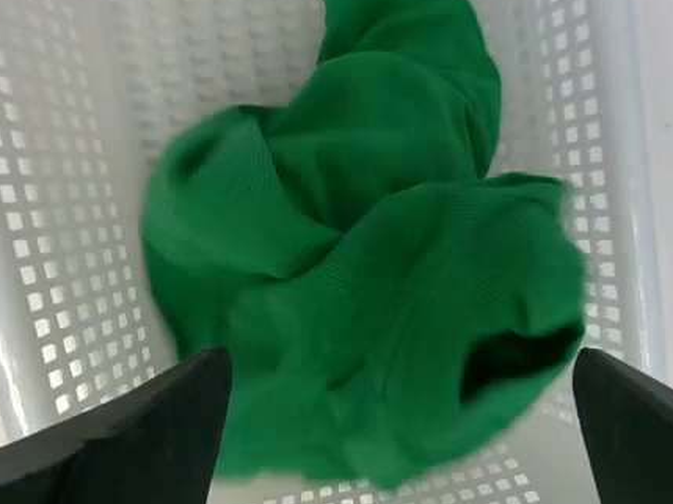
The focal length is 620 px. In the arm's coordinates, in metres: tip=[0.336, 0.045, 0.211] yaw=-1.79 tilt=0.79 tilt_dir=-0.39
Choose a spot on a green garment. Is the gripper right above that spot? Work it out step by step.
Green garment: pixel (389, 294)
Spot straight below the gripper: (358, 307)
Offset right in the image: about 0.013 m
Offset up in the image: about 0.006 m
Image right, in the arm's axes = (cos(yaw), sin(yaw)) = (cos(-1.79), sin(-1.79)) = (-0.217, -0.976)
Image up, in the arm's axes = (-sin(yaw), cos(yaw)) = (0.976, -0.217)
Move = offset right * image right + offset up * image up = 0.013 * (-0.217, -0.976) + 0.006 * (0.976, -0.217) = (0.003, -0.014) m
Goal = tip + move = (0.336, 0.045) + (0.003, -0.014) = (0.339, 0.031) m
Length of the move = sqrt(0.003^2 + (-0.014)^2) = 0.014 m
Lined up (within 0.02 m)? 0.014 < 0.02, so yes
